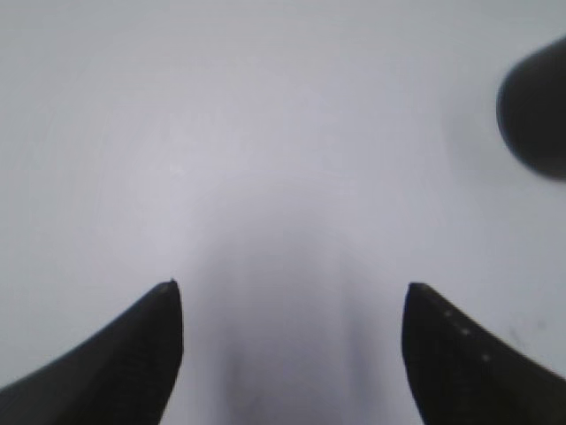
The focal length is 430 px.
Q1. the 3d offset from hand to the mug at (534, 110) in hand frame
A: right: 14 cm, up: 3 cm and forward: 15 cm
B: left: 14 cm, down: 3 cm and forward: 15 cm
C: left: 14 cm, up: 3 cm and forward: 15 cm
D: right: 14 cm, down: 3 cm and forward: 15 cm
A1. A: right: 14 cm, up: 3 cm and forward: 15 cm

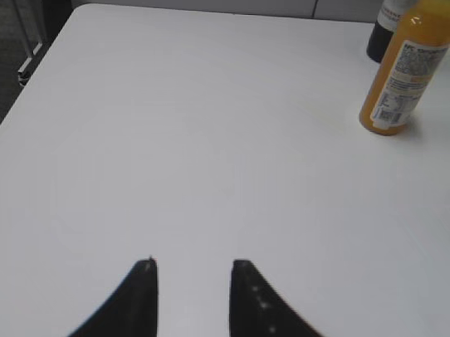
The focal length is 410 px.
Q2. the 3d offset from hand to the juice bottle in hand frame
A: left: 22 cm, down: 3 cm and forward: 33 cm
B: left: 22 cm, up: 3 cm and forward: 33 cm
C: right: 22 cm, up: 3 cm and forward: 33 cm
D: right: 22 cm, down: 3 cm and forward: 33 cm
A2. C: right: 22 cm, up: 3 cm and forward: 33 cm

